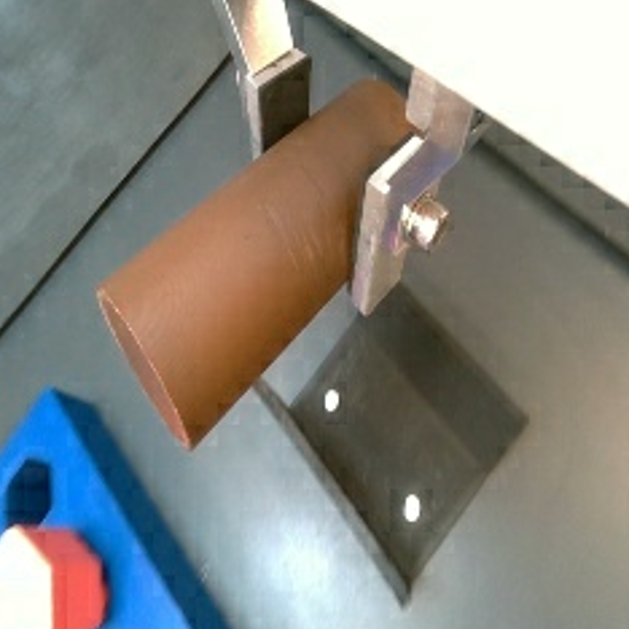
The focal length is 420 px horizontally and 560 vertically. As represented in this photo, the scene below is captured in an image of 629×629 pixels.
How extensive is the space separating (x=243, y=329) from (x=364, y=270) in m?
0.041

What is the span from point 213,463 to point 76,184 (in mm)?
247

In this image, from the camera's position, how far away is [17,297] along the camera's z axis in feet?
1.289

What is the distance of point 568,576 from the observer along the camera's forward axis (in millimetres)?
253

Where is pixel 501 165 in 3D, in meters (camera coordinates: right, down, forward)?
(0.146, -0.088, 0.336)

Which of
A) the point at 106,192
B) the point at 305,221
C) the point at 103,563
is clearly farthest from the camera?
the point at 106,192

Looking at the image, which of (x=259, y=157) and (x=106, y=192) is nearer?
(x=259, y=157)

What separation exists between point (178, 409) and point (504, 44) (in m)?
0.089

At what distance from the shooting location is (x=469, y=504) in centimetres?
26.8

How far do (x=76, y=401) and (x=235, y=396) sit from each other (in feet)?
0.889

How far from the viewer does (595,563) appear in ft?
0.827

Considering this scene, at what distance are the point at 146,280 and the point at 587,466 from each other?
0.910 ft

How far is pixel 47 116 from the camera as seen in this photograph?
37.4cm

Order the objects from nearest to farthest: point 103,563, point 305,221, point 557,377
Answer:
point 305,221, point 103,563, point 557,377

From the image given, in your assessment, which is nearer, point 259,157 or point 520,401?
point 259,157

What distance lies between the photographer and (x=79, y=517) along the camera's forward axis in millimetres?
274

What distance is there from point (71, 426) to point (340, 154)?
0.861ft

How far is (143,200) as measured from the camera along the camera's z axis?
1.328 feet

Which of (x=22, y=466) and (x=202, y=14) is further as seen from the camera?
(x=202, y=14)

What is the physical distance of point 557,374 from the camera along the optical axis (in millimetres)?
285

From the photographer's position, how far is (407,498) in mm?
272

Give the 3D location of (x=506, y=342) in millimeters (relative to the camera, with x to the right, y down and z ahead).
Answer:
(133, 15, 297)

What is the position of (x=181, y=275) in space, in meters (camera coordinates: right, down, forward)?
(-0.035, -0.008, 0.108)
